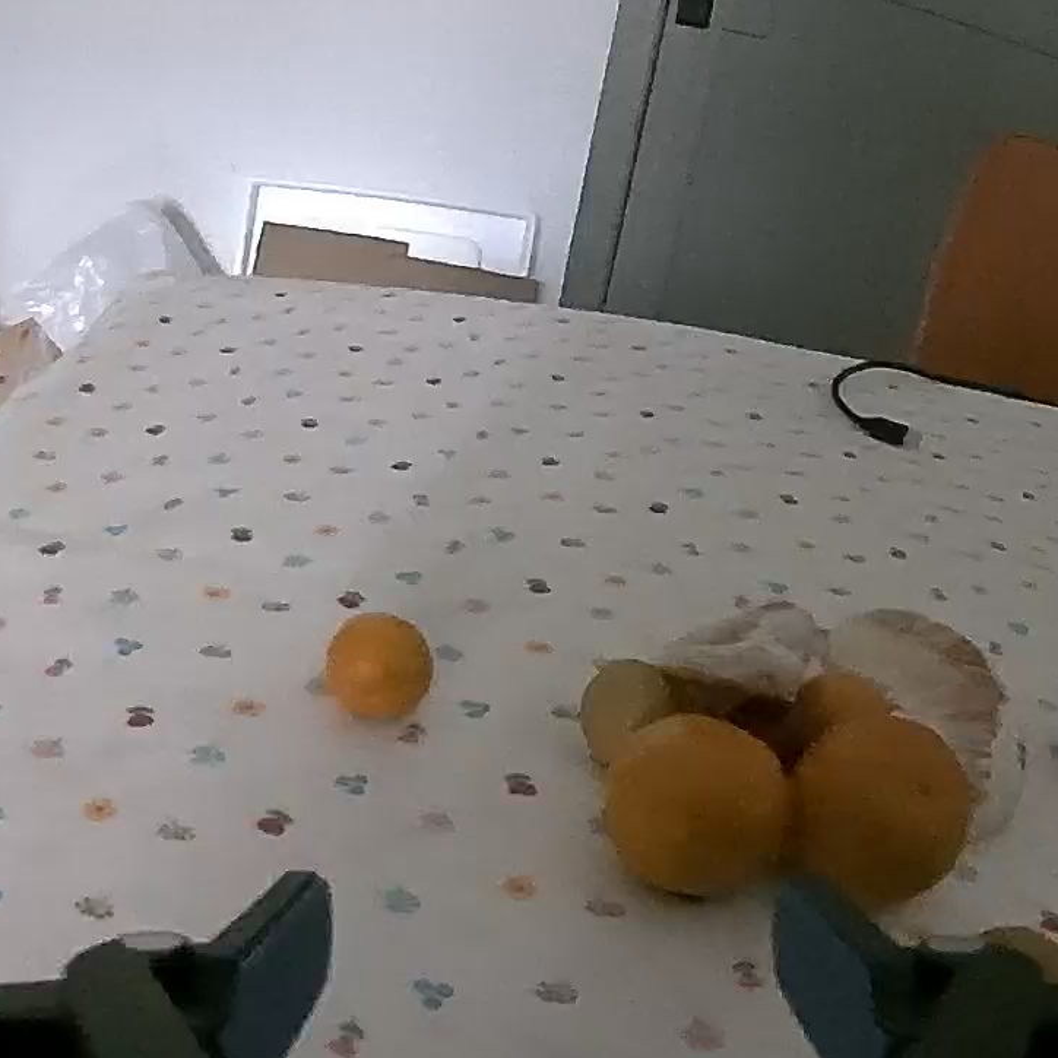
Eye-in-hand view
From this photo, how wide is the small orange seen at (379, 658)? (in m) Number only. 0.024
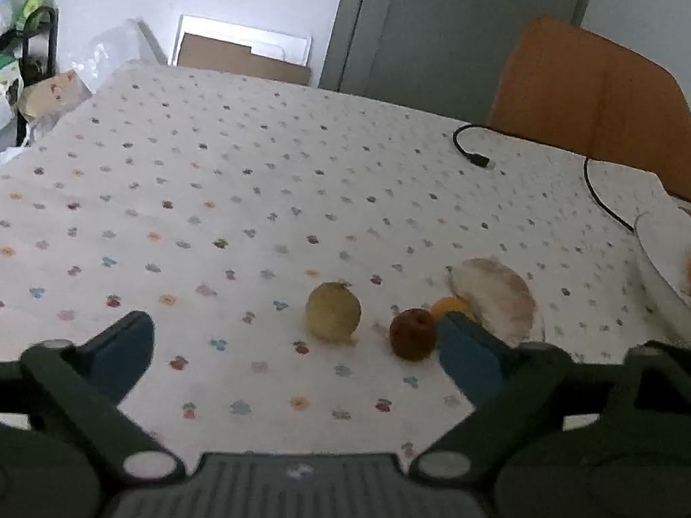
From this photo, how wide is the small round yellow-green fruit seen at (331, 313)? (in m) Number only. 0.025
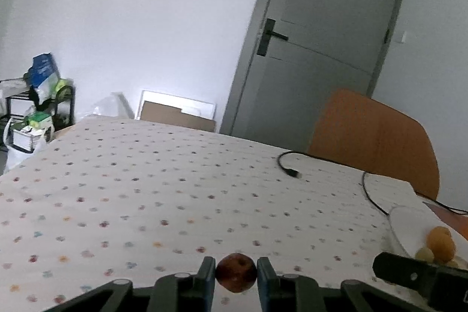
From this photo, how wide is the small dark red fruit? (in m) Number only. 0.021
